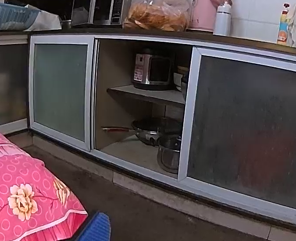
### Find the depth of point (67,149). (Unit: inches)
60.7 inches.

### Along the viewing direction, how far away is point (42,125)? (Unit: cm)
164.5 centimeters.

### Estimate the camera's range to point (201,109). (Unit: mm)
994 millimeters.

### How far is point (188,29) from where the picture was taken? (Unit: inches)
47.4 inches.

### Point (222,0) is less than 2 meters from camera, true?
Yep.

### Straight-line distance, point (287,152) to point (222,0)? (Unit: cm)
76.8 centimeters.

